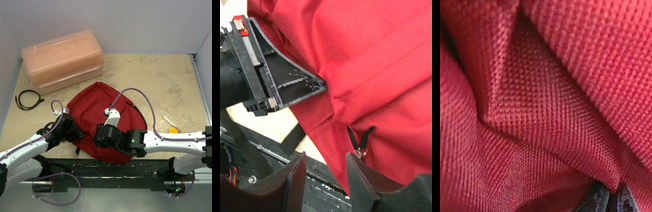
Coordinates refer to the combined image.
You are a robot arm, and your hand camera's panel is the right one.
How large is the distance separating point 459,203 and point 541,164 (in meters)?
0.024

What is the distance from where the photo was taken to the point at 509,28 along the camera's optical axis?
88 millimetres

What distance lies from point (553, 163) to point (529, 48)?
1.46 inches

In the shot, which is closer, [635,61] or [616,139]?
[635,61]

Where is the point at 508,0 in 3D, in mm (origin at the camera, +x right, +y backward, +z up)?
(-7, -81, 21)

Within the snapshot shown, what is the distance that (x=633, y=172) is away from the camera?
0.388ft

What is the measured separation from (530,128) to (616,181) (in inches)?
1.40

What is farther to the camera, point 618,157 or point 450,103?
point 618,157

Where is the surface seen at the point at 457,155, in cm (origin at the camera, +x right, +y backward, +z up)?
(-2.0, -9.7, -1.2)

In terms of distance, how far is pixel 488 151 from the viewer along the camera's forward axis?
10.5 centimetres

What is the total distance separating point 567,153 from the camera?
109 millimetres

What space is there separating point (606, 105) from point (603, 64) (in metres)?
0.011

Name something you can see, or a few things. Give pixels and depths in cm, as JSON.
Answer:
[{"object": "red fabric", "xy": [616, 151], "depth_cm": 11.2}]

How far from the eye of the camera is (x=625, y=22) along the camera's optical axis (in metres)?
0.080

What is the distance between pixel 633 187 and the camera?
12.3 cm

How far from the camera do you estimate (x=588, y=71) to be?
8.8 centimetres

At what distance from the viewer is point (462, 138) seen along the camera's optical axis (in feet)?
0.314

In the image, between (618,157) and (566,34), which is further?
(618,157)
